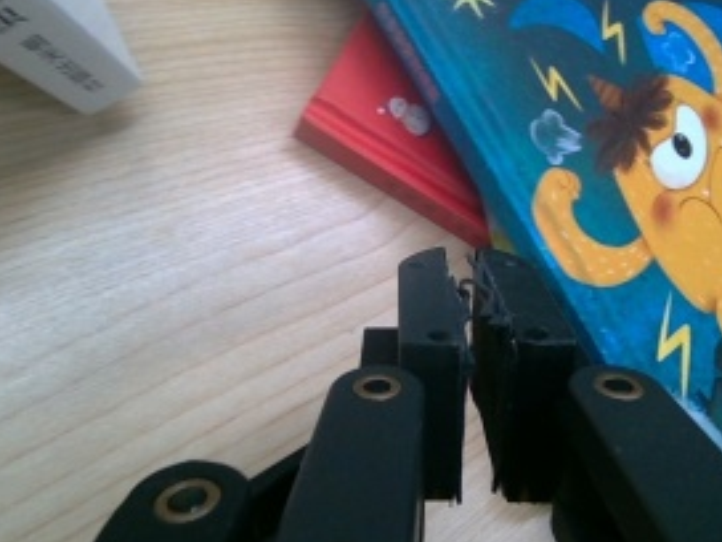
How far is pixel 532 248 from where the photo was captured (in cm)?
14.6

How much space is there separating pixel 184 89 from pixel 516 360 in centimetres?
11.9

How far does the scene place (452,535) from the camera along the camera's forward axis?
145mm

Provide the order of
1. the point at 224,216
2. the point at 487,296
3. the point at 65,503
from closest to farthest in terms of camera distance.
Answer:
the point at 487,296, the point at 65,503, the point at 224,216

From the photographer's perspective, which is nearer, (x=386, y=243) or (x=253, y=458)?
(x=253, y=458)

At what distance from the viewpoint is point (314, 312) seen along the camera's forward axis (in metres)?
0.15

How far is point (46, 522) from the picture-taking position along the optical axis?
0.12 m

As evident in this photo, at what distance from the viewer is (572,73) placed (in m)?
0.17

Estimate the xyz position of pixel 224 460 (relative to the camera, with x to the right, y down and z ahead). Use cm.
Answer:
(-3.1, 4.3, 13.2)

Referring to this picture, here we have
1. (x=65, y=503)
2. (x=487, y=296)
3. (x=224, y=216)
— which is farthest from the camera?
(x=224, y=216)

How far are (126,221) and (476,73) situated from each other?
0.10 metres

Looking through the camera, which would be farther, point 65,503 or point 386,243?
point 386,243

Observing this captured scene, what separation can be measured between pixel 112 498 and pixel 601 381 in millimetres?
103

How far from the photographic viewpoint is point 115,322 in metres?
0.13

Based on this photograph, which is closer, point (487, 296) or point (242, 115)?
point (487, 296)

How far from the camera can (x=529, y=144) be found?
0.15m

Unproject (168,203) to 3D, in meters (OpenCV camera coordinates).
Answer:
(-0.047, -0.016, 0.145)

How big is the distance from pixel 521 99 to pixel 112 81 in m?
0.10

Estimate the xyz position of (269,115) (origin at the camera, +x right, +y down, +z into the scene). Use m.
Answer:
(-0.025, -0.042, 0.161)

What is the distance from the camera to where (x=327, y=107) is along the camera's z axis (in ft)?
0.51

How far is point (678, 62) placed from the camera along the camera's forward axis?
0.19m

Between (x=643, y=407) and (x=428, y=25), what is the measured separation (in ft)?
0.39
